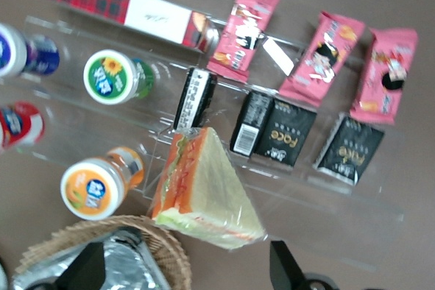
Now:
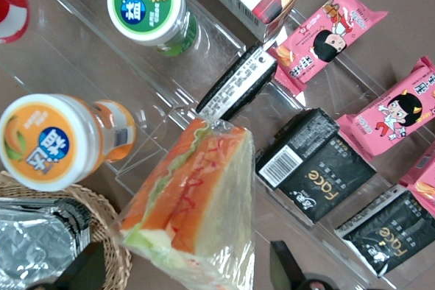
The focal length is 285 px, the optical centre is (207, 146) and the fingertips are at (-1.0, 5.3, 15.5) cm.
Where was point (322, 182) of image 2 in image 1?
[283, 137]
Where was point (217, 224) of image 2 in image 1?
[204, 192]
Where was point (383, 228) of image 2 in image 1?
[340, 149]
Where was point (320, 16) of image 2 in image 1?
[234, 19]
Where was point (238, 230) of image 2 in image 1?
[227, 193]
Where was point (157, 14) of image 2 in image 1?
[119, 82]
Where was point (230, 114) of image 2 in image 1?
[197, 120]
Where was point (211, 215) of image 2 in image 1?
[197, 188]
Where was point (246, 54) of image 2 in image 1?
[188, 77]
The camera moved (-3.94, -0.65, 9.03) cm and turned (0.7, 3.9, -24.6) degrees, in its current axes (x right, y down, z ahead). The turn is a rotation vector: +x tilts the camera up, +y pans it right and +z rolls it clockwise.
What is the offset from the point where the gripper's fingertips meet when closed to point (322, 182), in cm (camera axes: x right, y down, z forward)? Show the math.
Match in image 1: (283, 137)
Lens distortion: small
Corrected for the turn = (283, 137) rotated by (-0.7, -3.9, 24.6) degrees = (259, 168)
Parallax in x = 259 - 322 = -63 px
Pixels from centre = 259 - 207 = 52 px
Depth = (focal length × move right - pixels from centre × move ahead) / parallax = (285 × (-3.94) - 52 × 9.03) / (-63) = (-1122.9 - 469.56) / (-63) = -1592.46 / (-63) = 25.3 cm
Right of the camera = (x - centre x) × depth / focal length = (322 - 207) × 25.3 / 285 = 10.2 cm
Down from the camera = (y - centre y) × depth / focal length = (182 - 146) × 25.3 / 285 = 3.2 cm
Offset = (right, down, depth) - fingertips = (10.2, 3.2, 25.3) - (-1.0, 5.3, 15.5) = (11.2, -2.1, 9.8) cm
Between the fingers? no
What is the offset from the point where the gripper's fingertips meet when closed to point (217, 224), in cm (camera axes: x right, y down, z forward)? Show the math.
Match in image 1: (204, 192)
Lens distortion: small
Corrected for the turn = (204, 192) rotated by (-0.7, -3.9, 24.6) degrees = (165, 186)
Parallax in x = 165 - 217 = -52 px
Pixels from centre = 165 - 207 = -42 px
Depth = (focal length × move right - pixels from centre × move ahead) / parallax = (285 × (-3.94) - (-42) × 9.03) / (-52) = (-1122.9 - (-379.26)) / (-52) = -743.64 / (-52) = 14.3 cm
Right of the camera = (x - centre x) × depth / focal length = (217 - 207) × 14.3 / 285 = 0.5 cm
Down from the camera = (y - centre y) × depth / focal length = (224 - 146) × 14.3 / 285 = 3.9 cm
Offset = (right, down, depth) - fingertips = (0.5, 3.9, 14.3) - (-1.0, 5.3, 15.5) = (1.5, -1.4, -1.2) cm
Between the fingers? maybe
